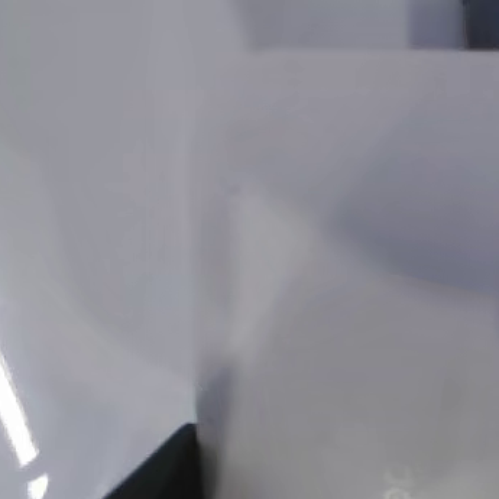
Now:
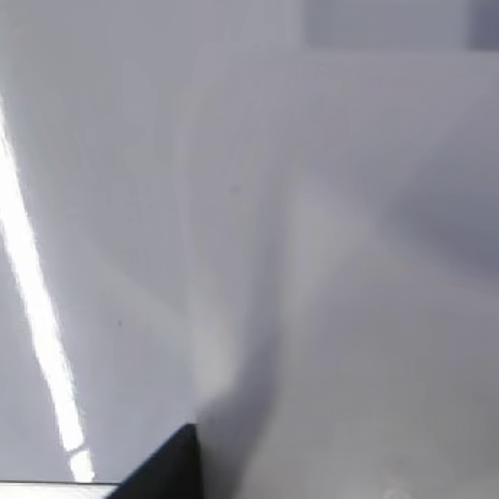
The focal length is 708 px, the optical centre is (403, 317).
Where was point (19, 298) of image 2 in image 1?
out of view
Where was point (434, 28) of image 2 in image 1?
[305, 16]
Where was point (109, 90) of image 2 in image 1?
out of view
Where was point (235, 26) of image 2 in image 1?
[88, 26]
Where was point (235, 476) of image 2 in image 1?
moved
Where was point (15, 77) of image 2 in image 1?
out of view
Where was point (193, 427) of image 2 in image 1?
on the gripper
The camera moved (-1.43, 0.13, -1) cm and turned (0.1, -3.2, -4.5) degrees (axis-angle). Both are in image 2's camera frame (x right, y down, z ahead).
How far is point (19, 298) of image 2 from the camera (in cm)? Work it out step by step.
Match in image 1: out of view, so can't triangulate
Depth by eye ≈ 20.4 cm
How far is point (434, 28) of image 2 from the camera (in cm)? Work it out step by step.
Match in image 1: (305, 16)
Lens distortion: small
Without the rotation = (305, 16) rotated by (-0.1, 3.2, 4.5) degrees = (369, 14)
Shift in x = 369 - 434 = -65 px
Pixels from centre = 369 - 403 = -34 px
Depth = (focal length × move right - pixels from centre × move ahead) / shift = (708 × (-1.43) - (-34) × (-1)) / (-65) = (-1012.44 - 34) / (-65) = -1046.44 / (-65) = 16.1 cm
